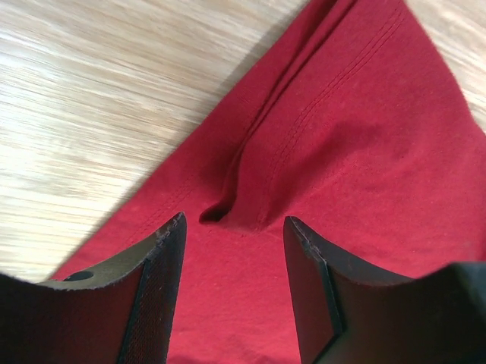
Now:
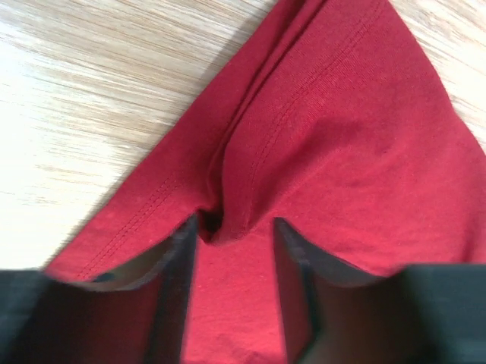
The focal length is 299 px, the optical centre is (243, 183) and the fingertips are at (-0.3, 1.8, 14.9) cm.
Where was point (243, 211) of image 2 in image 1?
[261, 209]
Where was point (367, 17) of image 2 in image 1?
[389, 24]
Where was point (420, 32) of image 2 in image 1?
[439, 41]
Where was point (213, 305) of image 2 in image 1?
[227, 305]
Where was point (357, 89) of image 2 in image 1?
[376, 93]
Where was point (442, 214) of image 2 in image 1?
[458, 222]
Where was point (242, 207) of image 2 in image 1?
[260, 205]
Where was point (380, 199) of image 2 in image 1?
[396, 204]
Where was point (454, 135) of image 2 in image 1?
[472, 142]
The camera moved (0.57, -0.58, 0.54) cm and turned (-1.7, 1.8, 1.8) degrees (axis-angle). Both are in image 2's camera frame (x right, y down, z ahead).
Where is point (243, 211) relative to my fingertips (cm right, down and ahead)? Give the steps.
In image 1: (261, 209)
Lens distortion: small
Without the rotation = (261, 209) rotated by (1.7, -1.8, -1.8) degrees = (252, 200)
Parallax in y = 200 - 211 = -11 px
Pixels from centre = 200 - 183 = 17 px
Depth = (focal length * move down - pixels from centre * move ahead) / parallax = (299 * (-0.58) - 17 * 0.54) / (-11) = (-173.42 - 9.18) / (-11) = -182.6 / (-11) = 16.6 cm
Right of the camera = (x - centre x) * depth / focal length = (243 - 243) * 16.6 / 299 = 0.0 cm
Down from the camera = (y - centre y) * depth / focal length = (211 - 183) * 16.6 / 299 = 1.6 cm
From the fingertips = (right, down, depth) - fingertips = (0.0, 1.6, 16.6) - (-0.3, 1.8, 14.9) = (0.3, -0.2, 1.7) cm
Is that point where the fingertips would close? maybe
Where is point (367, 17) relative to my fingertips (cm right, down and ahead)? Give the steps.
In image 1: (389, 24)
Lens distortion: small
Without the rotation = (389, 24) rotated by (1.7, -1.8, -1.8) degrees = (375, 10)
Parallax in x = 375 - 367 = 8 px, too small to triangulate
Depth: about 13.5 cm
Right of the camera = (x - centre x) * depth / focal length = (367 - 243) * 13.5 / 299 = 5.6 cm
Down from the camera = (y - centre y) * depth / focal length = (17 - 183) * 13.5 / 299 = -7.5 cm
From the fingertips = (right, down, depth) - fingertips = (5.6, -7.5, 13.5) - (-0.3, 1.8, 14.9) = (5.9, -9.3, -1.4) cm
Is that point where the fingertips would close? no
